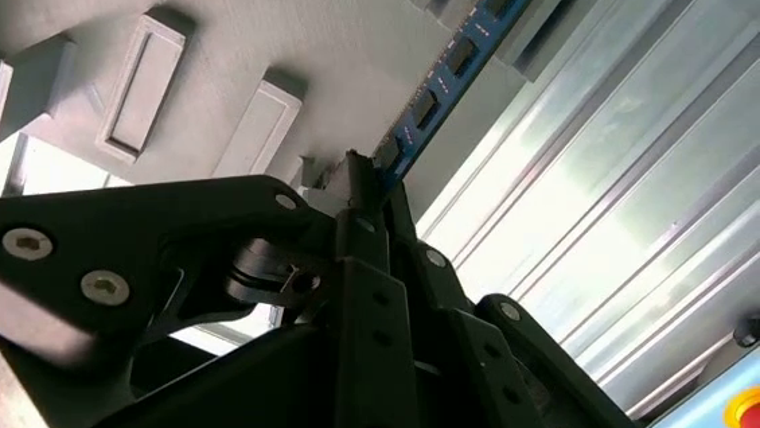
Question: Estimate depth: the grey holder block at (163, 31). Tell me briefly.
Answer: Depth: 7.4 inches.

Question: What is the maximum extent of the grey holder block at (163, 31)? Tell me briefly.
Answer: About 2.4 inches.

